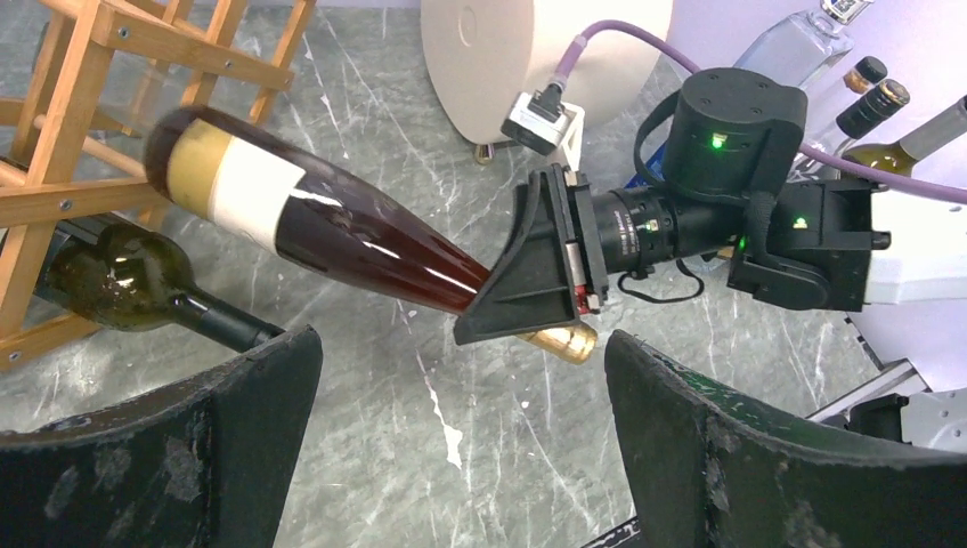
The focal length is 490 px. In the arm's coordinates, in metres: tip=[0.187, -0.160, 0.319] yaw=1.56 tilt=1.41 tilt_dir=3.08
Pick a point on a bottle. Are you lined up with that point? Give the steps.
Bottle: at (330, 223)
Spot straight below the gripper: (352, 474)
Gap right in the picture ≈ -0.049 m
Gap up in the picture ≈ 0.125 m
Picture right, in the arm's axes = (cos(yaw), sin(yaw)) = (cos(1.56), sin(1.56)) = (0.011, 1.000)
Picture up, in the arm's axes = (-sin(yaw), cos(yaw)) = (-1.000, 0.011)
Move = gap right · picture right + gap up · picture up = -0.049 · (0.011, 1.000) + 0.125 · (-1.000, 0.011) = (-0.126, -0.048) m
Goal = tip + move = (0.187, -0.160) + (-0.126, -0.048) = (0.061, -0.208) m
Distance to move = √((-0.126)² + (-0.048)²) = 0.135 m
Lined up (within 0.02 m)? 0.135 ≥ 0.02, so no
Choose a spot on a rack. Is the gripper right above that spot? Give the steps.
Rack: at (79, 125)
Spot straight below the gripper: (352, 474)
Gap right in the picture ≈ -0.193 m
Gap up in the picture ≈ 0.148 m
Picture right, in the arm's axes = (cos(yaw), sin(yaw)) = (cos(1.56), sin(1.56)) = (0.011, 1.000)
Picture up, in the arm's axes = (-sin(yaw), cos(yaw)) = (-1.000, 0.011)
Move = gap right · picture right + gap up · picture up = -0.193 · (0.011, 1.000) + 0.148 · (-1.000, 0.011) = (-0.150, -0.191) m
Goal = tip + move = (0.187, -0.160) + (-0.150, -0.191) = (0.037, -0.351) m
Distance to move = √((-0.150)² + (-0.191)²) = 0.243 m
Lined up (within 0.02 m)? 0.243 ≥ 0.02, so no
